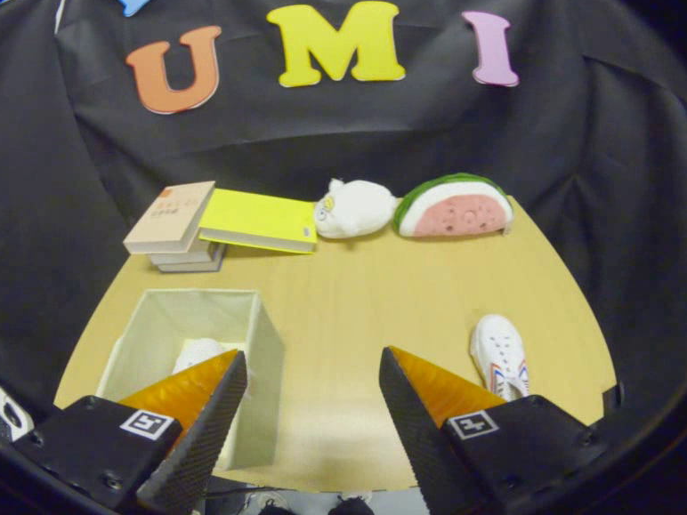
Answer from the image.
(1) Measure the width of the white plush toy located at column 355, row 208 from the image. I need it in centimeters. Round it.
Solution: 18 centimeters
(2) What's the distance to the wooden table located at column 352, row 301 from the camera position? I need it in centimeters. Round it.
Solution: 51 centimeters
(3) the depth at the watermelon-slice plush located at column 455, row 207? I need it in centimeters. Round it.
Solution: 58 centimeters
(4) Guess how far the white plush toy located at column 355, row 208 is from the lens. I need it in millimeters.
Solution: 607 millimeters
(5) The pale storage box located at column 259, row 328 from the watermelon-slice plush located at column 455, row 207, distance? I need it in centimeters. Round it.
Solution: 49 centimeters
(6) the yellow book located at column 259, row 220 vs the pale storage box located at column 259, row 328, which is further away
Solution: the yellow book
